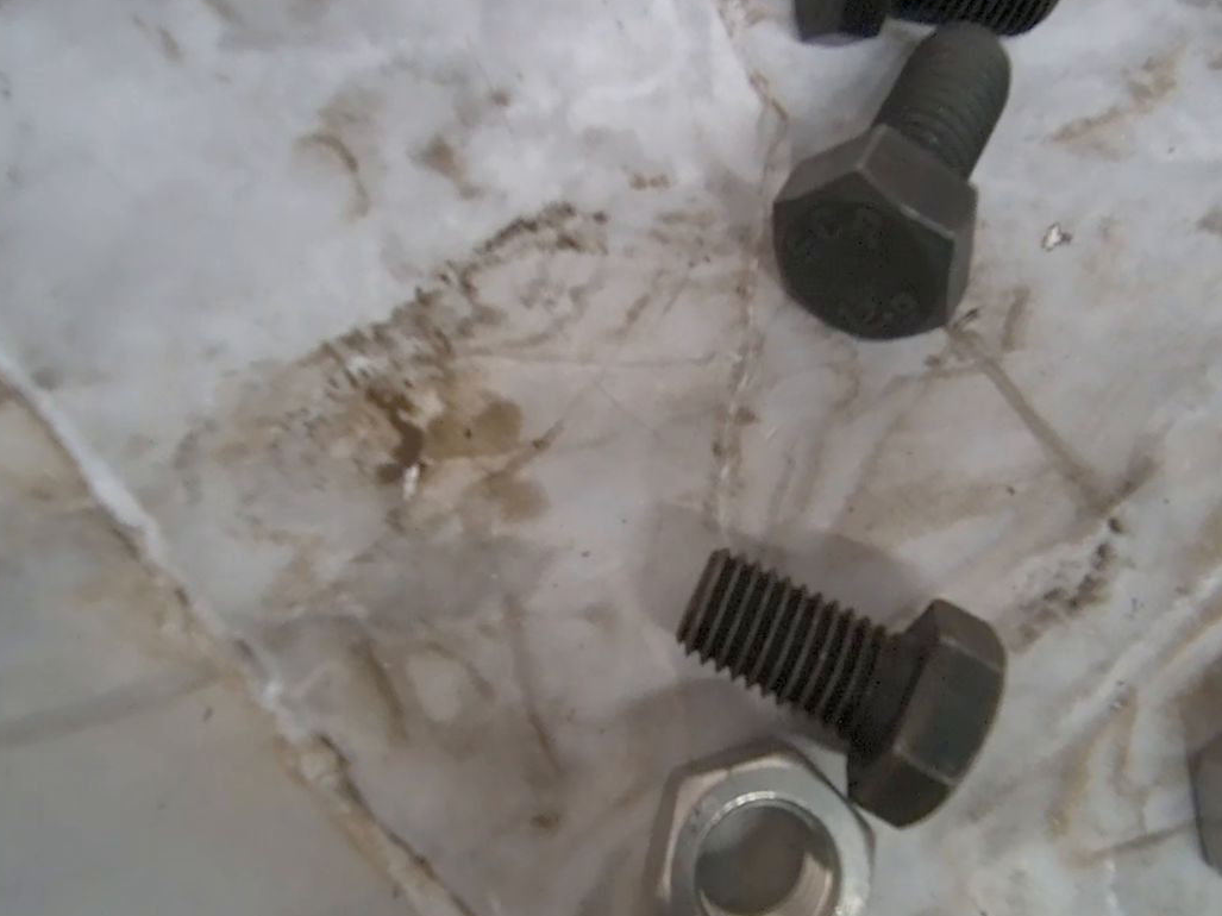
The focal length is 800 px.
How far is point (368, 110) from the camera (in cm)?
9.9
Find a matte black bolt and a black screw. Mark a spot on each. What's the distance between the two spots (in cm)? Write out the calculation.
Matte black bolt: pixel (903, 694), depth ≈ 8.6 cm
Black screw: pixel (879, 204), depth ≈ 8.5 cm
Offset in the image plane ≈ 4.9 cm
Depth offset = 8.6 - 8.5 = 0.1 cm
Total distance = sqrt(offset in the image plane^2 + depth offset^2) = sqrt(4.9^2 + 0.1^2) = 4.9 cm
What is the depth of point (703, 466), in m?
0.101
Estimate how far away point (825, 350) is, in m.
0.104
